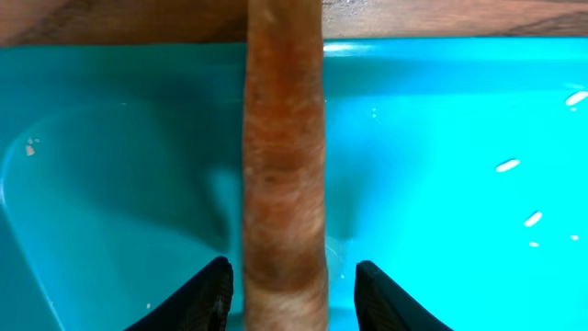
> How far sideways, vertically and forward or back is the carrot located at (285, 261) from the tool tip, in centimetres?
left by 0.2, up by 1.4 and back by 1.0
